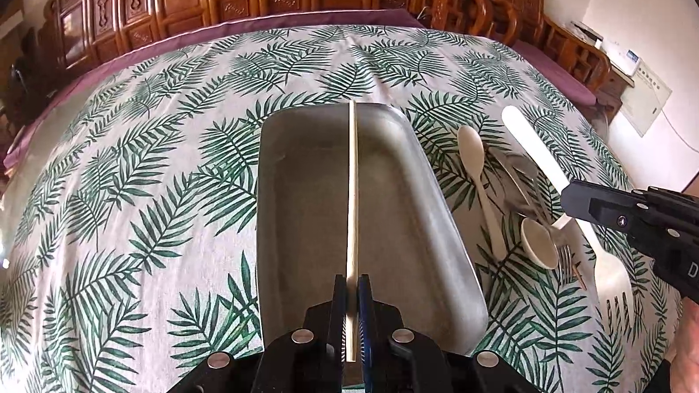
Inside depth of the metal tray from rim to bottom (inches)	2.0 inches
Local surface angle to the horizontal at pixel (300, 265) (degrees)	1 deg
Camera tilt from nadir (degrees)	37 deg
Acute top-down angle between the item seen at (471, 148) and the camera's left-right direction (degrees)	89 deg
